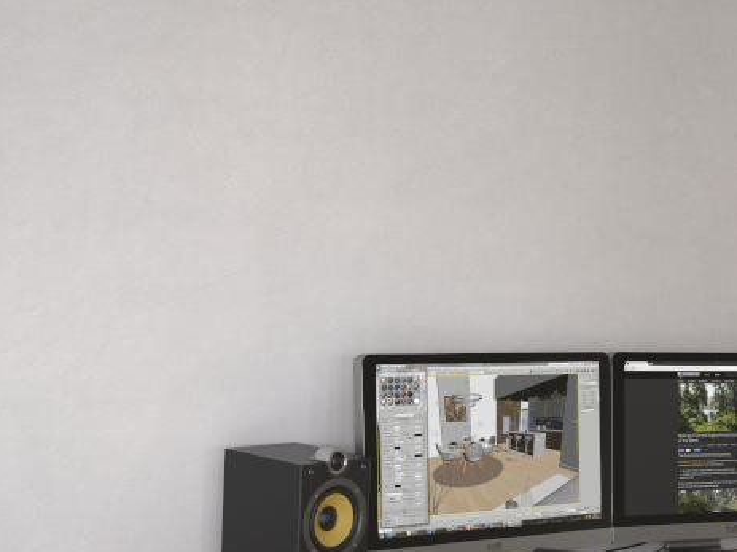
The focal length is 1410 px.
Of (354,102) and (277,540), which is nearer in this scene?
(277,540)

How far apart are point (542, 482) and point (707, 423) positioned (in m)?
0.52

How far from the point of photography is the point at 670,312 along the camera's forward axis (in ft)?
11.9

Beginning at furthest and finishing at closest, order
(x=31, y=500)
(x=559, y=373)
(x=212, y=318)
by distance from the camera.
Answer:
(x=559, y=373), (x=212, y=318), (x=31, y=500)

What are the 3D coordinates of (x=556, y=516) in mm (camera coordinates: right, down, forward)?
(436, 560, 3283)

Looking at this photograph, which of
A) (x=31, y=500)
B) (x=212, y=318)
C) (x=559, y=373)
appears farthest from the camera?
(x=559, y=373)

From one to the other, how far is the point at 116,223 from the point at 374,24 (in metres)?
0.75

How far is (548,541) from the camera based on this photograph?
3264mm

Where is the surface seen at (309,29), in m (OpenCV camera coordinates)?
(-0.13, -0.53, 3.09)

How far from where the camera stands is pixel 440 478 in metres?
3.10

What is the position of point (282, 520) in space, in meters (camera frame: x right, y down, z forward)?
(-0.17, 0.49, 2.82)

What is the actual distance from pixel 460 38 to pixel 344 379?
0.83m

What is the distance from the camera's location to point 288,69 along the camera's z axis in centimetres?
307

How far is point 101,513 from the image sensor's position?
2894mm

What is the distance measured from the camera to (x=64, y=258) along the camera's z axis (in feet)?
9.30

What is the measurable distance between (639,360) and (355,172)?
33.8 inches

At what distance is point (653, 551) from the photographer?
363cm

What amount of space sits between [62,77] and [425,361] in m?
0.98

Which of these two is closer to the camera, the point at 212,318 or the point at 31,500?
the point at 31,500

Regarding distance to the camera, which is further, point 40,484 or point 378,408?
point 378,408

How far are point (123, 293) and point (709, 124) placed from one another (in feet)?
5.31

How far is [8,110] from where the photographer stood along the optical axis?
9.09ft

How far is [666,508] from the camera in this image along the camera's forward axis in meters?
3.45
